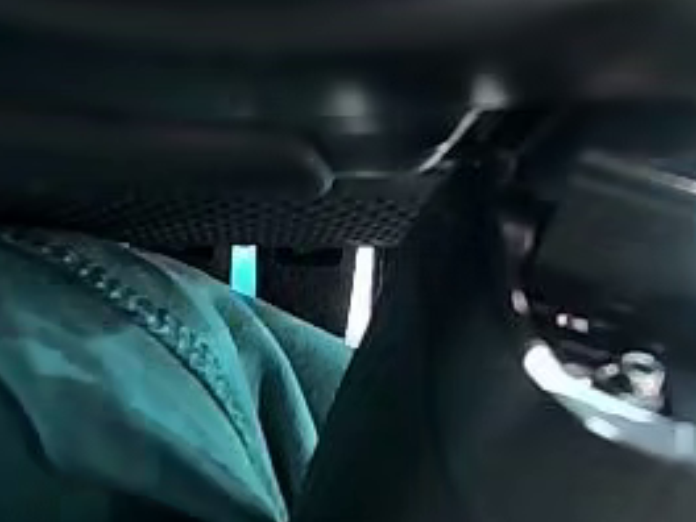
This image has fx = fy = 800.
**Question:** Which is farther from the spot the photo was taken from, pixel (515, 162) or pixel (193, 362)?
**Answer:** pixel (193, 362)

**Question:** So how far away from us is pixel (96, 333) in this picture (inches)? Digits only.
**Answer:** 3.1

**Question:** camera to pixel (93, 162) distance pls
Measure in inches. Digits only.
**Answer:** 2.5

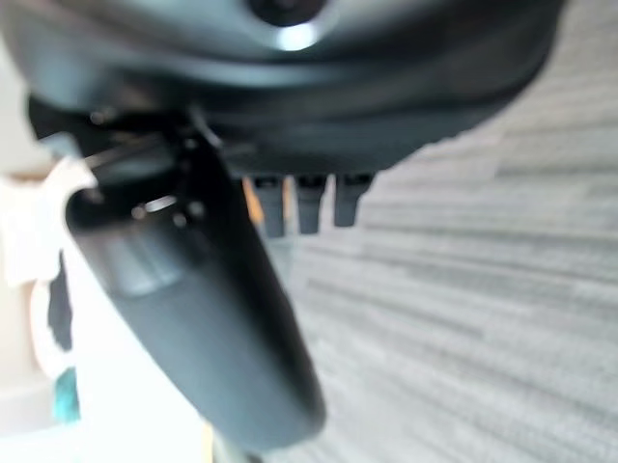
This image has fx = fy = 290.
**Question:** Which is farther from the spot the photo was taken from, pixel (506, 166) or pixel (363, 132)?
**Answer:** pixel (506, 166)

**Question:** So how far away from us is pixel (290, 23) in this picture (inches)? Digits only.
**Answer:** 1.6

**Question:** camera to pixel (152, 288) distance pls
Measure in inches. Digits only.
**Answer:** 2.4

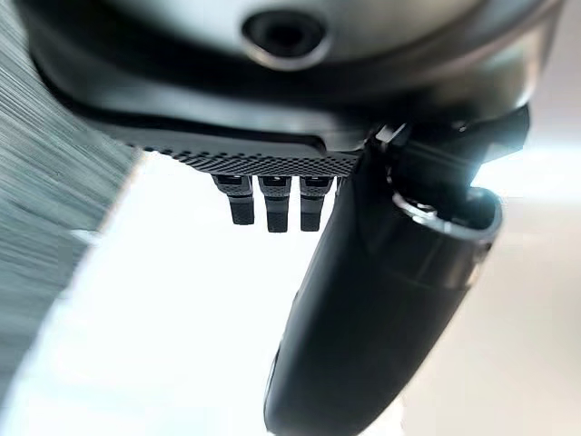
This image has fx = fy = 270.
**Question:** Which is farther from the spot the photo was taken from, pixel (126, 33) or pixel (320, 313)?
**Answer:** pixel (320, 313)

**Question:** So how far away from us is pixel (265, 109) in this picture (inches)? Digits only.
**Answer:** 2.0

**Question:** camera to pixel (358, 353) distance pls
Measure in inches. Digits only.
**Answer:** 2.5

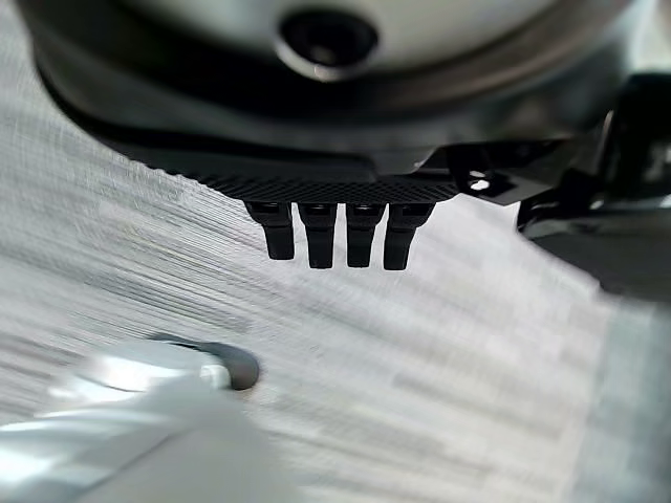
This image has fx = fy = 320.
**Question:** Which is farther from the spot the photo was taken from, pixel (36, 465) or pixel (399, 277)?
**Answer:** pixel (399, 277)

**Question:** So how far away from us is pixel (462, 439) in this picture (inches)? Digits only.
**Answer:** 28.9

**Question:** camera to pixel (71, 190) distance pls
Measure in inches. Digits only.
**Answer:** 18.2

